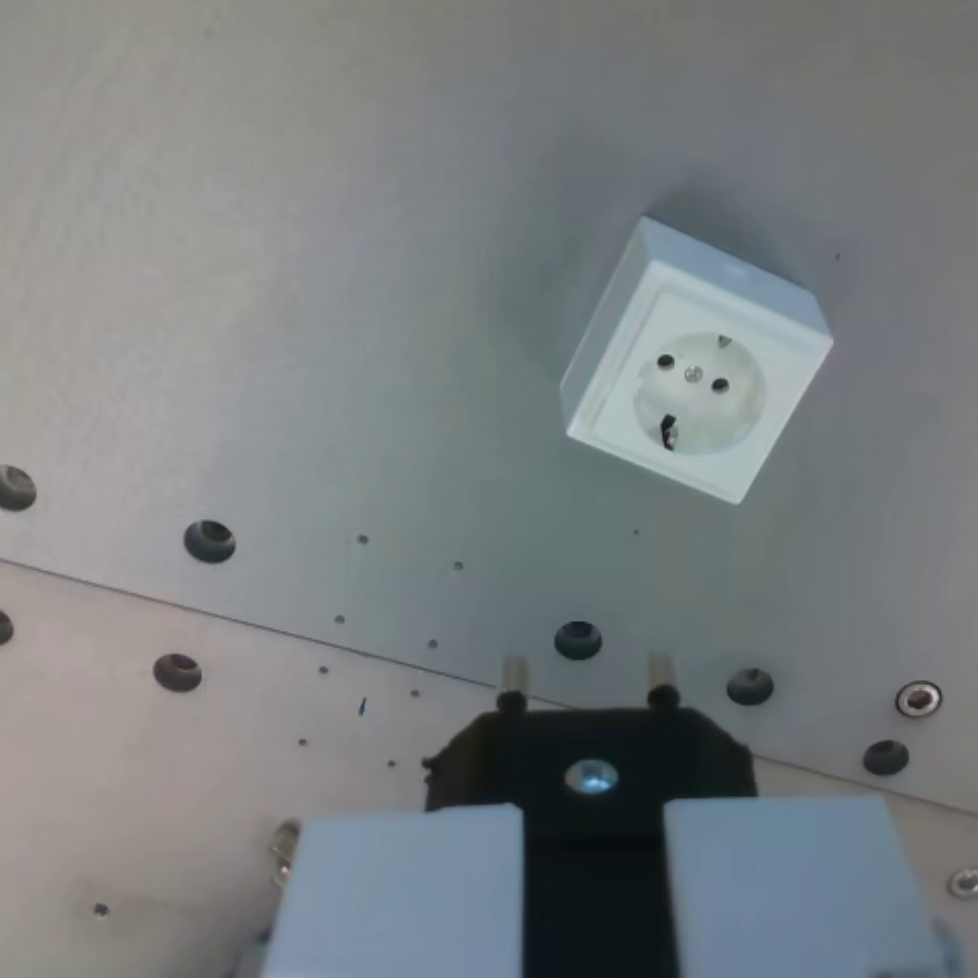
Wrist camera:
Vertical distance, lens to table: 396 mm
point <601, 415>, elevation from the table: 52 mm
